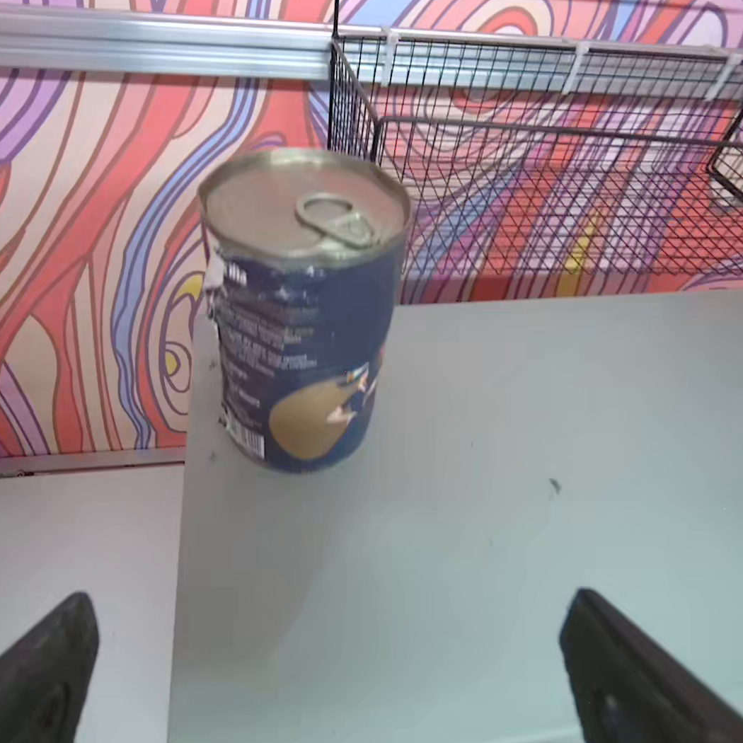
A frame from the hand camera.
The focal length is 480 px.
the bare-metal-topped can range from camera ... 15.6cm
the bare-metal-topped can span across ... 6.6cm
